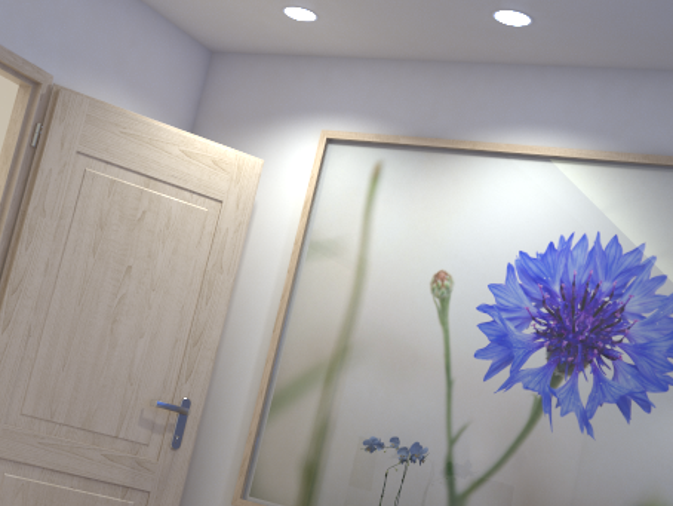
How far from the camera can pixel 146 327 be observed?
473 cm

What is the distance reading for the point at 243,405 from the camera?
493cm

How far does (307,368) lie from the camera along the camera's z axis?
4839 millimetres

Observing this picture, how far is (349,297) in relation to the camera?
484 cm

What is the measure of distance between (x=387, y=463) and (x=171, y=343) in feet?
2.95

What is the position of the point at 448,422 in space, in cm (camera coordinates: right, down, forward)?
(38, 58, 454)

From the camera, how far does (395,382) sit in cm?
466

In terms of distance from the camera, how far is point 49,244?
454cm

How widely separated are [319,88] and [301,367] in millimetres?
1106

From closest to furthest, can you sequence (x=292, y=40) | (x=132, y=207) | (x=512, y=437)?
1. (x=512, y=437)
2. (x=132, y=207)
3. (x=292, y=40)

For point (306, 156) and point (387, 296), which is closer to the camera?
point (387, 296)

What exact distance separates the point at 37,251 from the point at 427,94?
155 cm

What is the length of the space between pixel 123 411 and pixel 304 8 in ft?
5.19

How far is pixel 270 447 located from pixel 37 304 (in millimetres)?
1009

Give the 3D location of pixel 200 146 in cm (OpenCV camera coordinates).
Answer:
(-50, -40, 486)

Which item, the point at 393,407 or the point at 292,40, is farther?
the point at 292,40

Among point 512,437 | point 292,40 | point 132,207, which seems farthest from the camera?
point 292,40

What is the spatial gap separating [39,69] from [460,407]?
6.15 ft

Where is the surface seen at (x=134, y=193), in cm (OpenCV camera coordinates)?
(-73, -21, 472)

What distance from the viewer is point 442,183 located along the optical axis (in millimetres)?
4787

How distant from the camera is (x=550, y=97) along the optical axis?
15.4 ft

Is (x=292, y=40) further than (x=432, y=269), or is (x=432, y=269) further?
(x=292, y=40)

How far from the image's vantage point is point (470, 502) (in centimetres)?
443
